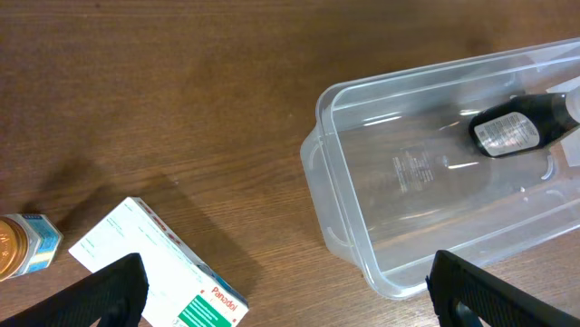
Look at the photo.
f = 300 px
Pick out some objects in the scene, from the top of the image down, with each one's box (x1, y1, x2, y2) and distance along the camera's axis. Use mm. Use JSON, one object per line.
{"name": "clear plastic bin", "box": [301, 39, 580, 299], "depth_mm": 290}
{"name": "dark bottle", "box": [469, 88, 580, 158], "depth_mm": 252}
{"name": "white cardboard box", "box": [69, 197, 248, 327], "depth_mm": 203}
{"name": "small jar", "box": [0, 214, 63, 282], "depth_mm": 180}

